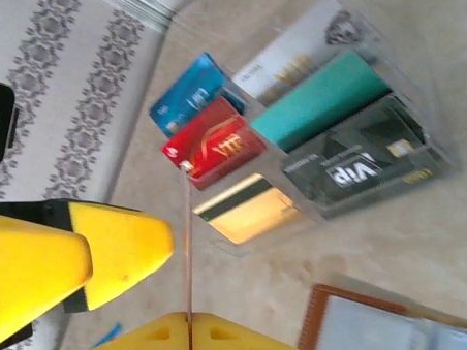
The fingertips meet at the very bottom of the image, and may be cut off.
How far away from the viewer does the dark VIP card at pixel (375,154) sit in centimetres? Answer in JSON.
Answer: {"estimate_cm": 24.4}
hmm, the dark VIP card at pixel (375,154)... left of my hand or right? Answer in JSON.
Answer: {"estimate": "right"}
